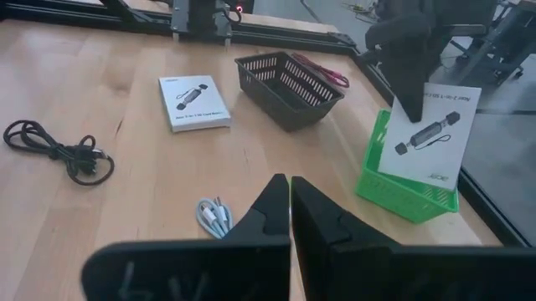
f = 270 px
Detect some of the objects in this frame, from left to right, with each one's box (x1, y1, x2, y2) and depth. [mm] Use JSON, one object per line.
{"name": "black cable", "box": [3, 120, 115, 186], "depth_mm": 299}
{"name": "light blue cable", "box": [196, 198, 233, 239], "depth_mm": 279}
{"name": "black plastic basket", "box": [235, 52, 344, 131], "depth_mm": 500}
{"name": "red cable", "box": [291, 53, 350, 88], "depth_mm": 593}
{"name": "green plastic basket", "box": [355, 110, 459, 223], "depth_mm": 320}

